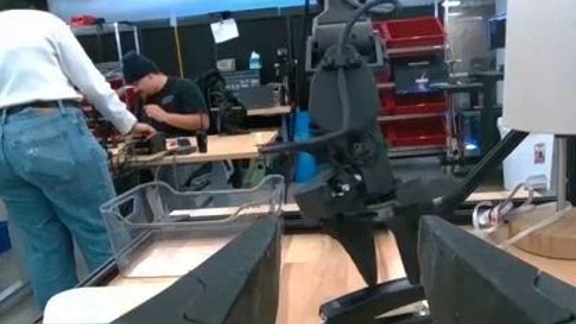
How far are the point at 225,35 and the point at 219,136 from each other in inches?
90.01

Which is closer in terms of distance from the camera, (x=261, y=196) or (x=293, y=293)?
(x=293, y=293)

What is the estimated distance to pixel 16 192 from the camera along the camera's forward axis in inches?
59.78

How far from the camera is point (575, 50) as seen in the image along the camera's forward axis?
523 mm

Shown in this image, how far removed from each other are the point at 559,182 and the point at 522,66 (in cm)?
20.9

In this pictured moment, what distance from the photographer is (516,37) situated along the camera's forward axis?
1.886ft

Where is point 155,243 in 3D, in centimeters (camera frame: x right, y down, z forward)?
(-19.5, 12.1, 67.9)

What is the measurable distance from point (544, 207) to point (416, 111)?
12.110 feet

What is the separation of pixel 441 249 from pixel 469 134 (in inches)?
166.13

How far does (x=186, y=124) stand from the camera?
2477 mm

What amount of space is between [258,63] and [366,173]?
445.8cm

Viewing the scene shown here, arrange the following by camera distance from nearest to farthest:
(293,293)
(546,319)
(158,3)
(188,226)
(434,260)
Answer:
(546,319), (434,260), (293,293), (188,226), (158,3)

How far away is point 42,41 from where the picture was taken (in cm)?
147.9

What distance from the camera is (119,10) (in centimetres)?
510.3

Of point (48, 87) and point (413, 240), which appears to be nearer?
point (413, 240)

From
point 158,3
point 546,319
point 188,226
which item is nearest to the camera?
point 546,319

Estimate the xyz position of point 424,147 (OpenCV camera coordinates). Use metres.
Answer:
(1.309, -0.140, 4.257)

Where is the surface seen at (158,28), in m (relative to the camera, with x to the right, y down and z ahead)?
(-1.381, -1.424, 4.890)

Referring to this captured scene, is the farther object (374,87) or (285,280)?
(285,280)

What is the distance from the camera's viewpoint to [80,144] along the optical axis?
1507mm

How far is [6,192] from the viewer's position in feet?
4.980

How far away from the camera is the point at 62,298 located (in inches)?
17.53

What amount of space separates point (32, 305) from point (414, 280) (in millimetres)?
2823
